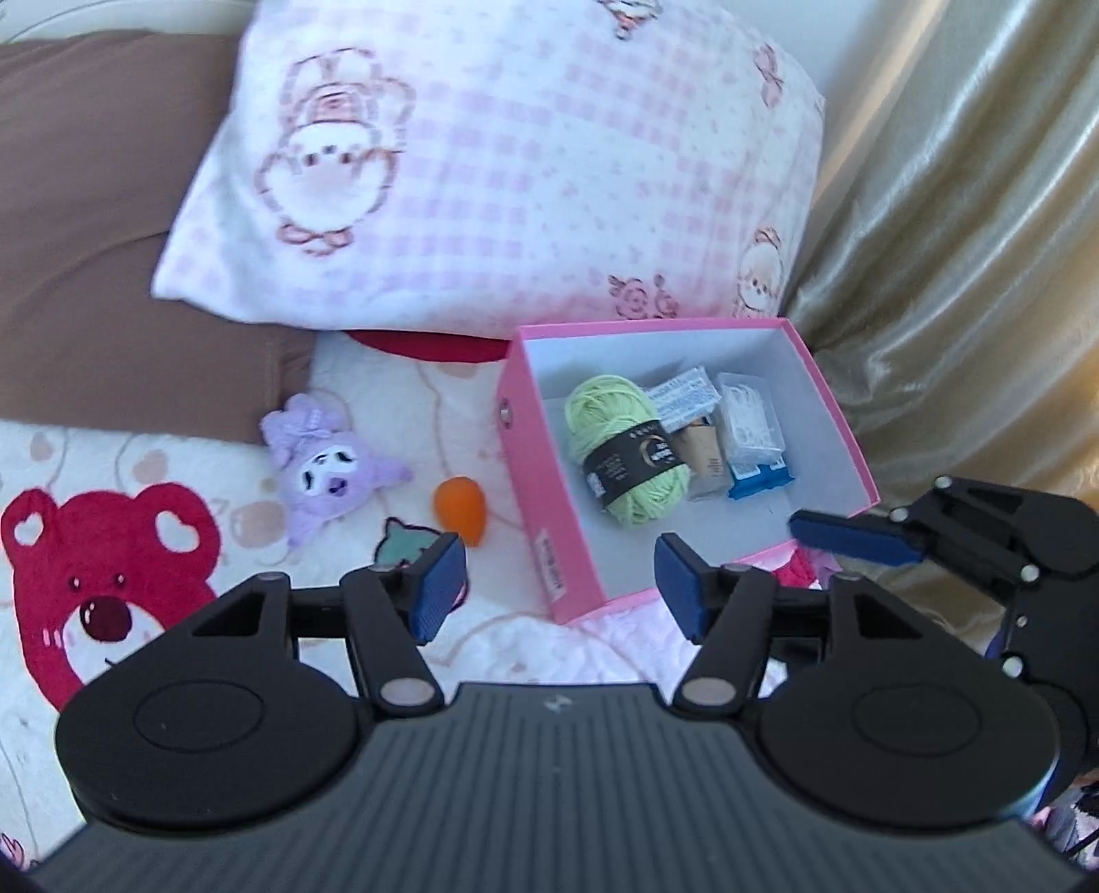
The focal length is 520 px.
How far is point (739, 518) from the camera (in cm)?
46.6
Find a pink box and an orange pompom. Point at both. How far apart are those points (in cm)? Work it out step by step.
Pink box: at (585, 565), depth ≈ 30.0 cm
Orange pompom: at (459, 497), depth ≈ 37.4 cm
Offset in the image plane ≈ 9.4 cm
Depth offset = 37.4 − 30.0 = 7.4 cm
Straight-line distance = √(offset in the image plane² + depth offset²) = √(9.4² + 7.4²) = 12.0 cm
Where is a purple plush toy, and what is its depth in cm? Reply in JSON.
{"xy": [330, 472], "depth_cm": 35.0}
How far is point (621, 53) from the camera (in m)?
0.358
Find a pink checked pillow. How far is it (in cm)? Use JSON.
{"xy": [486, 169], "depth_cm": 36.5}
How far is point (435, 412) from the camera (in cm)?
43.3
